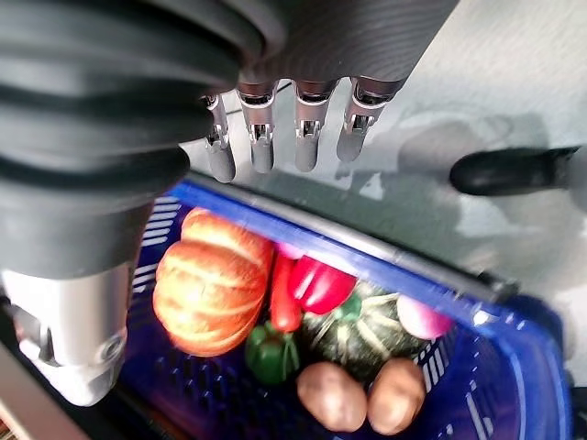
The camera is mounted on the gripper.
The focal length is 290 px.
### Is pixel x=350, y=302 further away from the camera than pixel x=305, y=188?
nope

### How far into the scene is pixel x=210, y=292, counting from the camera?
32.6 centimeters

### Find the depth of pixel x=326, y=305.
34.7 centimeters

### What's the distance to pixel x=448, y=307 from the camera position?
19.7 centimeters

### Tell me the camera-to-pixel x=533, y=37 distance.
41.8 centimeters

